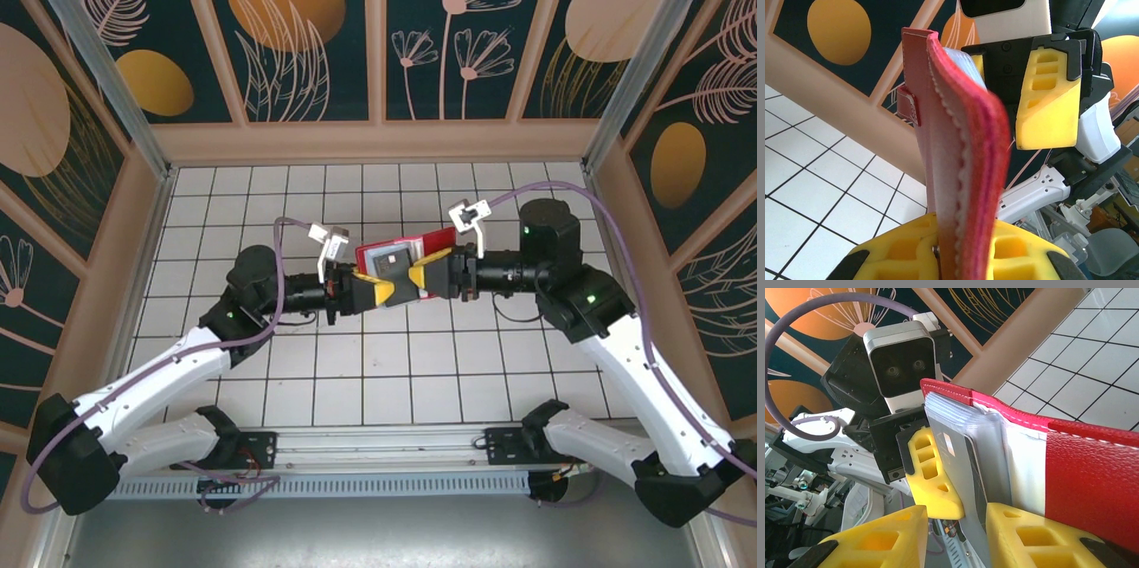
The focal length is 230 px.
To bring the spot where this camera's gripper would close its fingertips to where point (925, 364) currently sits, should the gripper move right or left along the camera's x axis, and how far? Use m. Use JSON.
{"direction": "left", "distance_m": 0.020}

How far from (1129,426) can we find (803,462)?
61.7cm

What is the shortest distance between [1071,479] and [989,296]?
0.762 meters

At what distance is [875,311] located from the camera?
621 millimetres

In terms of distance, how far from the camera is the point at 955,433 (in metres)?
0.097

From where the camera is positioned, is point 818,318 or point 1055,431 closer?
point 1055,431

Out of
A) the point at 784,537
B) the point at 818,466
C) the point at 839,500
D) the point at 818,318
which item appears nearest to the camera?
the point at 818,466

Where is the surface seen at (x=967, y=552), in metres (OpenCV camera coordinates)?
(0.035, 0.272, 0.510)

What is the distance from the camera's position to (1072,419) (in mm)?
510

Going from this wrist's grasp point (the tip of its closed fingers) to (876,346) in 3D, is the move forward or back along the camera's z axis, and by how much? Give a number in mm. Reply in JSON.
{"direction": "forward", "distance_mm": 42}

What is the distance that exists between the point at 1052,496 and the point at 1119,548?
0.065 feet

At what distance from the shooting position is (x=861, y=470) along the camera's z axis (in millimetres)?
482

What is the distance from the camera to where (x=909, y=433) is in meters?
0.163

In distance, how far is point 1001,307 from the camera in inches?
28.32

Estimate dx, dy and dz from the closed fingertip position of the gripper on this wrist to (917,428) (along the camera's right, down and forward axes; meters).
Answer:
(-0.027, -0.036, 0.074)

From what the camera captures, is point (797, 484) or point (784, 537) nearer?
point (797, 484)

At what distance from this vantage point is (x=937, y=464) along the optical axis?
0.145 meters

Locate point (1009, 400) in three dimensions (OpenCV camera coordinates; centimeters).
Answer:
(17.3, -8.9, 69.2)

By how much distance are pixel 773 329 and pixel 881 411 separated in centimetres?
10.9

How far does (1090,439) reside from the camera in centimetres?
5.5

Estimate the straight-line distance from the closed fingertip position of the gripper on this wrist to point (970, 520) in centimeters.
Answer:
3.6

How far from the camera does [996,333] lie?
751mm

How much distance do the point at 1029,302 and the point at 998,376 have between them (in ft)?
0.810

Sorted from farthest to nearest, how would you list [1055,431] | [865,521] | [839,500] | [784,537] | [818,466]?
[784,537]
[839,500]
[865,521]
[818,466]
[1055,431]

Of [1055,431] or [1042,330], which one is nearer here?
[1055,431]

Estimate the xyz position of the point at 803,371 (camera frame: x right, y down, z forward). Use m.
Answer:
(-0.410, -0.163, 0.634)

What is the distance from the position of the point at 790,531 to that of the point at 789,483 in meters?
2.489
